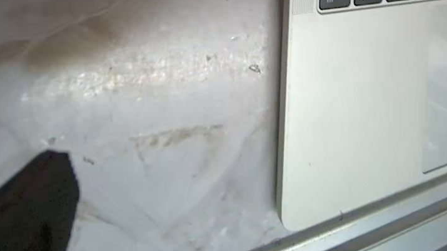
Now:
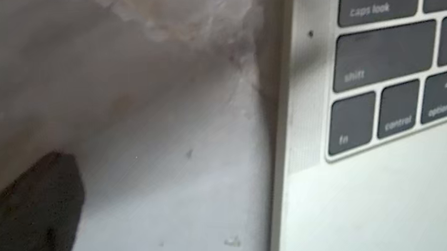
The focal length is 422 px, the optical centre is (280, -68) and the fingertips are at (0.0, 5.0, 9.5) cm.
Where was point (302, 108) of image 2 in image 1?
out of view
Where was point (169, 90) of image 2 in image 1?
out of view
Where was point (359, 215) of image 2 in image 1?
[342, 59]
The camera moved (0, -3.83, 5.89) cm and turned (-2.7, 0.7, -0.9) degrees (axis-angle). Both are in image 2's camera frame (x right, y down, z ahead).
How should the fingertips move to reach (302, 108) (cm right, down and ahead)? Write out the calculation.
Match in image 1: out of view, so can't triangulate
Estimated depth ≈ 12.1 cm
Right of the camera ≈ 0.7 cm
Down from the camera ≈ 4.7 cm
Offset = (right, down, depth) - fingertips = (0.7, 4.7, 12.1) - (0.0, 5.0, 9.5) = (0.7, -0.3, 2.6) cm
If I closed now, would that point be between the fingertips? no
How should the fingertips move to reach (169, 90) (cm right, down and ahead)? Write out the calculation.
Match in image 1: out of view, so can't triangulate
Estimated depth ≈ 10.5 cm
Right of the camera ≈ -2.8 cm
Down from the camera ≈ 3.7 cm
Offset = (right, down, depth) - fingertips = (-2.8, 3.7, 10.5) - (0.0, 5.0, 9.5) = (-2.8, -1.3, 1.0) cm
If I closed now, would that point be between the fingertips? maybe
